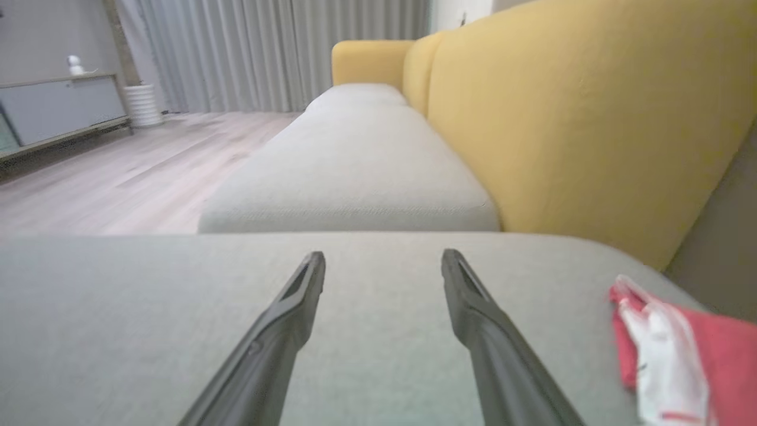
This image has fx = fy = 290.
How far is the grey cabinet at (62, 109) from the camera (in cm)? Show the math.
Actual size ~ 34.3 cm
Edge pixels: (59, 81), (65, 134)
Size in the image = sqrt((65 - 59)**2 + (134 - 81)**2) = 53 px
Depth = focal length * actual size / size in the image = 290 * 34.3 / 53 = 187.7 cm
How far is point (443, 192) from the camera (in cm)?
53.6
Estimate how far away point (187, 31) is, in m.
2.933
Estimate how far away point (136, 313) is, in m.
0.228
